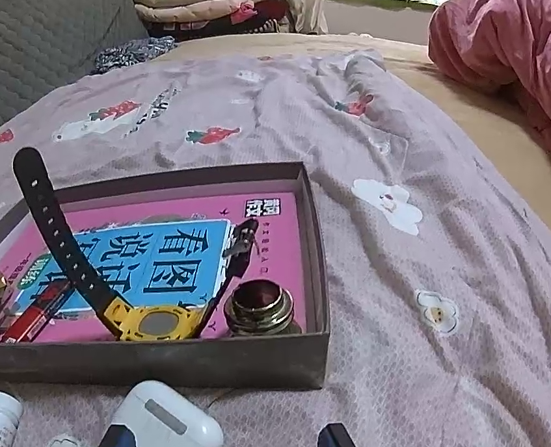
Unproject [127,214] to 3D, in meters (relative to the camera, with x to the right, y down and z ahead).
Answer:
(-0.143, -0.014, 0.374)

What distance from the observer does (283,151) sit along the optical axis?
481 mm

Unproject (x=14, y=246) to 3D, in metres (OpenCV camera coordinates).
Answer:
(-0.261, 0.009, 0.343)

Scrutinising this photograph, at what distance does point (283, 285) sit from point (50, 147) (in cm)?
51.8

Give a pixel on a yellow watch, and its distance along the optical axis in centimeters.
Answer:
[156,324], 21.3 centimeters

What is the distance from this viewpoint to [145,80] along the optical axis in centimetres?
84.4

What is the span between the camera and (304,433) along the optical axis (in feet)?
0.539

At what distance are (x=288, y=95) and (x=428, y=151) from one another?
30.1cm

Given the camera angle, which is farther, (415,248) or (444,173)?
(444,173)

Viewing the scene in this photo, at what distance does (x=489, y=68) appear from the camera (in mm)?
732

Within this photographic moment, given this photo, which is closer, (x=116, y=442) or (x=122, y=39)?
(x=116, y=442)

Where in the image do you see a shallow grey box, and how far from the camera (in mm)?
[130, 360], 189 mm

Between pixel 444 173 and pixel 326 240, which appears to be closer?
pixel 326 240

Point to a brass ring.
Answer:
(260, 311)

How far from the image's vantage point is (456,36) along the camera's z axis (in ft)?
2.621

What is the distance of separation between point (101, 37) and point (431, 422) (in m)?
1.643

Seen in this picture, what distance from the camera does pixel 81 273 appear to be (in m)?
0.202

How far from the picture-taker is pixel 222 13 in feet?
5.623

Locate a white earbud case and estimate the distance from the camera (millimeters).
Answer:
(169, 434), 164 millimeters

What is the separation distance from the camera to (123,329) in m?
0.208

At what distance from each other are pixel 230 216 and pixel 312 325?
157 millimetres
